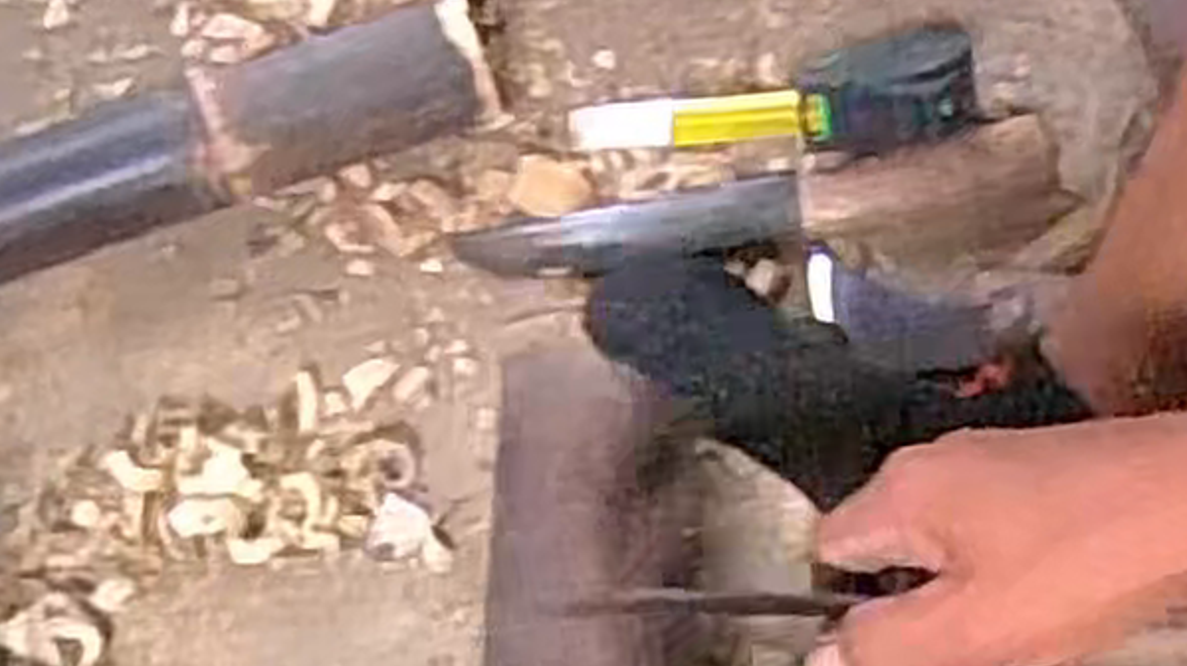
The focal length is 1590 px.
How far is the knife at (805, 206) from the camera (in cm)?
77.0
